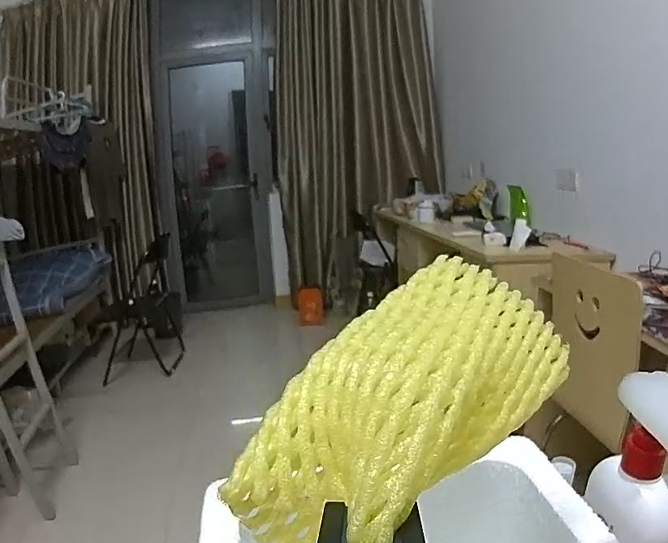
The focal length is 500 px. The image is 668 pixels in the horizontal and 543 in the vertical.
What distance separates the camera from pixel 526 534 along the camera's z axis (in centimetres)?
20.9

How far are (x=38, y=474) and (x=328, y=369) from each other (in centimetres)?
211.8

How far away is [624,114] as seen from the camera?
161.0 cm

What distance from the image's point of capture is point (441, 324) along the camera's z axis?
14.2cm

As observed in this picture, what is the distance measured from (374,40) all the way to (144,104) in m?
1.672

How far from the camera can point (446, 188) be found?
357.0cm

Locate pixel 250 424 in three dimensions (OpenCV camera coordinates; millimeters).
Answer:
(-362, 638, 2041)

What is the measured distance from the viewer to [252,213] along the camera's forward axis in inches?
145.99

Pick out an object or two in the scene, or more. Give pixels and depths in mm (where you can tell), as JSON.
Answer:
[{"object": "yellow foam net sleeve", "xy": [412, 382]}, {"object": "white styrofoam box", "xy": [560, 536], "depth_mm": 181}]

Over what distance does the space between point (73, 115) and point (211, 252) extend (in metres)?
1.595

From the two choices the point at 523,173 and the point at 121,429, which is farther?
the point at 523,173

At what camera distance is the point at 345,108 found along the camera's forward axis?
351.2cm

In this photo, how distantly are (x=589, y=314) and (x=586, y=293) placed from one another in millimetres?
50

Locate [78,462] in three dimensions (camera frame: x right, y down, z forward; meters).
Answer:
(-1.076, 0.724, 1.767)

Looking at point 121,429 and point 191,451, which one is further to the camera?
point 121,429

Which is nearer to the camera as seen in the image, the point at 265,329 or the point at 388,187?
the point at 265,329

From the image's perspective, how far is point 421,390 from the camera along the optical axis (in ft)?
0.387

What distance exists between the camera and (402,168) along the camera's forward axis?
361.6 centimetres
